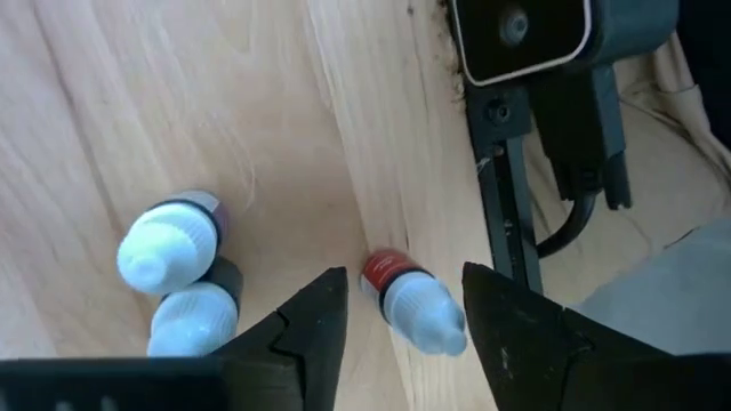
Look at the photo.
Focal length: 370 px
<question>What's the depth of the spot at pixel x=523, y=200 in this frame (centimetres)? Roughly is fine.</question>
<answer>13</answer>
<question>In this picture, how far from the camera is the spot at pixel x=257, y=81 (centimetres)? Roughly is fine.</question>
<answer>10</answer>
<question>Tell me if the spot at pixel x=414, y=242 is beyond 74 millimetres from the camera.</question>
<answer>Yes</answer>
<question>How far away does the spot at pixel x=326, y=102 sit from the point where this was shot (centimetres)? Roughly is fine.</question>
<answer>11</answer>
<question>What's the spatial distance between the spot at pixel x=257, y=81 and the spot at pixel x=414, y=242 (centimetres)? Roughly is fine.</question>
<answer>7</answer>
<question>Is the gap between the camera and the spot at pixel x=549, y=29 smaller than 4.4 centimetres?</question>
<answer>No</answer>
